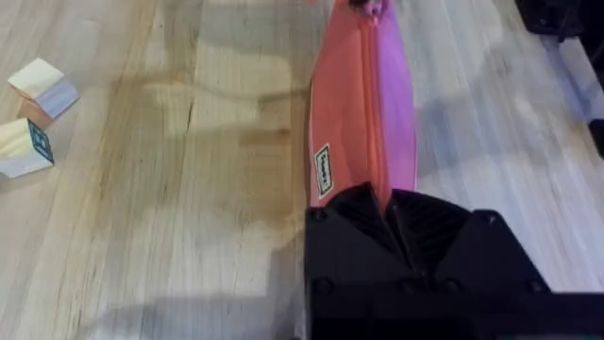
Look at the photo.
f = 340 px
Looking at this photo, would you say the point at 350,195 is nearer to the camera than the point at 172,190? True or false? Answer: true
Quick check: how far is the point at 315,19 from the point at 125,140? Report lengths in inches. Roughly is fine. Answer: 9 in
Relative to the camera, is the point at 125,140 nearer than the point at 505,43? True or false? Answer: true
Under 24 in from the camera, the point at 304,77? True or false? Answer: true
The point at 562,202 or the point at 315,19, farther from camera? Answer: the point at 315,19
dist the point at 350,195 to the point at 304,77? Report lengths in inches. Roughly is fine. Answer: 8 in
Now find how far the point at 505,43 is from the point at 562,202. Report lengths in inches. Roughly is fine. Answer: 8 in
